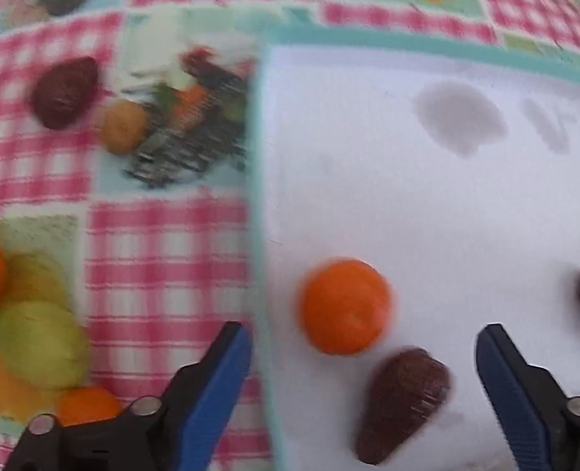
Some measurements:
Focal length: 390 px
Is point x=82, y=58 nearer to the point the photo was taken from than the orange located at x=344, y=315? No
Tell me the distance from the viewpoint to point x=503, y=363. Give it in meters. 0.082
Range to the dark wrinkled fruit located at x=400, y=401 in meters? 0.140
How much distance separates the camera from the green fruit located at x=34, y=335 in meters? 0.129
